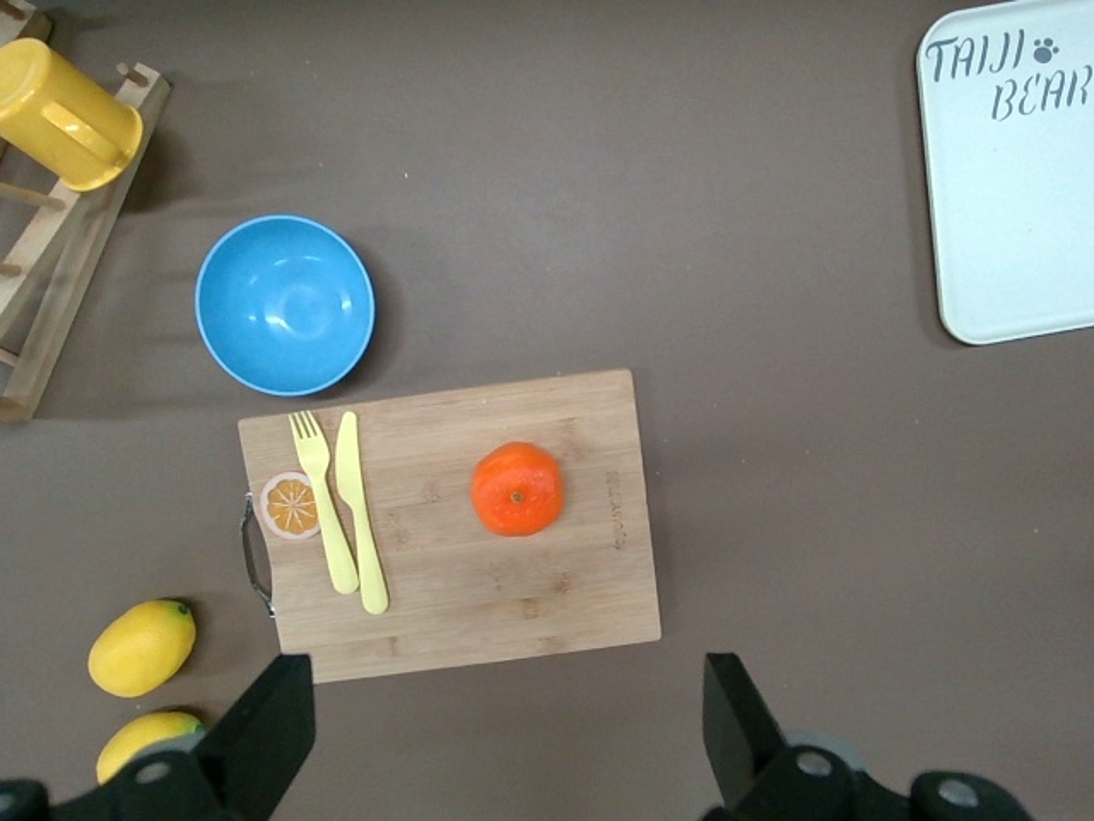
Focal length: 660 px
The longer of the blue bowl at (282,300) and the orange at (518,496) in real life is the blue bowl.
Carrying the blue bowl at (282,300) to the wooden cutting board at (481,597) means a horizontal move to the right in the frame.
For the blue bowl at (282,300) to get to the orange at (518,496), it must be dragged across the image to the right.
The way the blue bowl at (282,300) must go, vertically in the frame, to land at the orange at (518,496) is down.
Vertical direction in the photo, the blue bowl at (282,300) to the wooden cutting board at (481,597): down.
